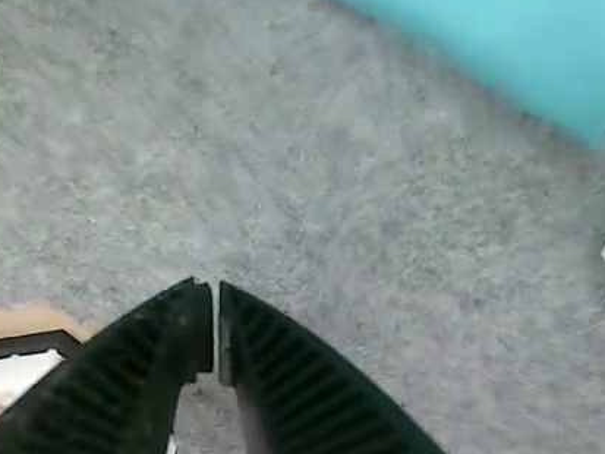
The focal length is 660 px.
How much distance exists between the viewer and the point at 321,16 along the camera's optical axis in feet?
0.584

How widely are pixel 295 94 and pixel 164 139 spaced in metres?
0.042

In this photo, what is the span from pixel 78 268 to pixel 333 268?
8.8cm

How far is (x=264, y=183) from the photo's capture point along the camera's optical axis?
0.206 m

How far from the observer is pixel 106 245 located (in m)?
0.220

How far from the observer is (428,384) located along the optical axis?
0.824 feet

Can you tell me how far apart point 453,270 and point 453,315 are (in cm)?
1.9

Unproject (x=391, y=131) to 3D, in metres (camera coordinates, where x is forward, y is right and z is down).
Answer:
(0.196, 0.026, -0.028)

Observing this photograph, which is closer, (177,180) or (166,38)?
(166,38)

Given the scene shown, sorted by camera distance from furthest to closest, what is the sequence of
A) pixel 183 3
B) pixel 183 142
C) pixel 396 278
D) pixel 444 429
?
pixel 444 429
pixel 396 278
pixel 183 142
pixel 183 3

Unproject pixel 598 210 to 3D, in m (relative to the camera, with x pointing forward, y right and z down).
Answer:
(0.209, 0.089, -0.005)

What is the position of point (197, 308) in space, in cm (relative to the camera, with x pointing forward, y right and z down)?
(12.5, -2.0, 1.5)

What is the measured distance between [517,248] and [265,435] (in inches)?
5.66

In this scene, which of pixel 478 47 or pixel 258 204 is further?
pixel 258 204

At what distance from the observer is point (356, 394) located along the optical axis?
10.1 cm

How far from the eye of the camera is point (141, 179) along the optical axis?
206mm

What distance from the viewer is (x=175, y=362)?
11.3cm

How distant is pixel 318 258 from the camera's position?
0.726ft

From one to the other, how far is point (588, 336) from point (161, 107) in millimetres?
162

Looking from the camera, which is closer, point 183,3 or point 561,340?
point 183,3

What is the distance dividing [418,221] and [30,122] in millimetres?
123

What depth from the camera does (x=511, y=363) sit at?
24.5cm

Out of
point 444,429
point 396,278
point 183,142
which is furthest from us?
point 444,429
